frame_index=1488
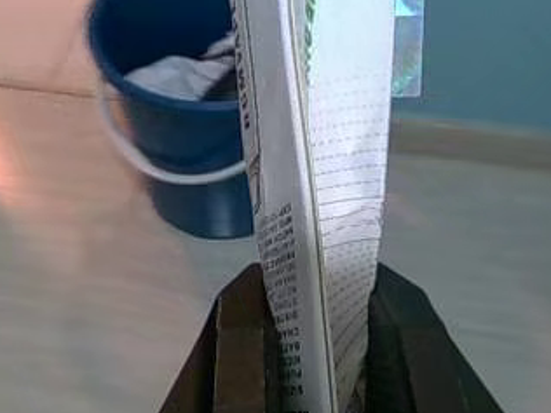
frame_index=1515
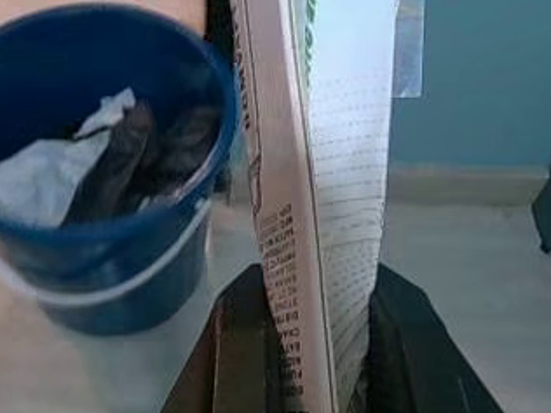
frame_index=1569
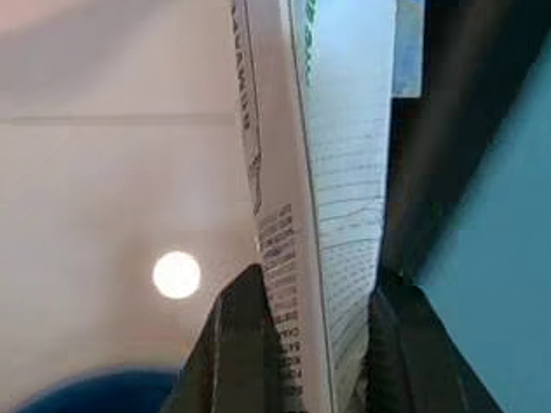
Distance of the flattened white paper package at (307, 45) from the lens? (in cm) 8.6
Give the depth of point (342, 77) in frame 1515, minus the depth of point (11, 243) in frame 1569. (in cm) -77.3
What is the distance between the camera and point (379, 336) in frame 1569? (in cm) 8.5
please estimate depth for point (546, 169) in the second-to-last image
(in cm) 88.0
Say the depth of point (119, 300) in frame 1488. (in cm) 84.2
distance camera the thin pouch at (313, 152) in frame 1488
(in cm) 8.3
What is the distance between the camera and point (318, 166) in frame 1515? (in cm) 8.4
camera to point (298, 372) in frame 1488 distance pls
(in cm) 7.9
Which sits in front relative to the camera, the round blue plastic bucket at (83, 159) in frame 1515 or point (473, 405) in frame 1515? point (473, 405) in frame 1515
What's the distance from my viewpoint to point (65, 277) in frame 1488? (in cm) 85.6
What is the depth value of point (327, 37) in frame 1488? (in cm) 9.0
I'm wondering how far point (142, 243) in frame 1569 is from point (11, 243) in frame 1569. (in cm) 16.2
